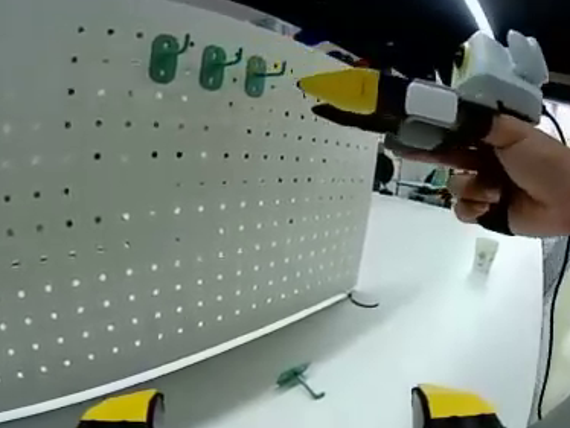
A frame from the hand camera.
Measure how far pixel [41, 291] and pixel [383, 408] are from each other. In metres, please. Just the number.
0.35

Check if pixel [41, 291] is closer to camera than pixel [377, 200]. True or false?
true

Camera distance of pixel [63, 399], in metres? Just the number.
0.22

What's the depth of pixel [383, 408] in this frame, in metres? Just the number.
0.28

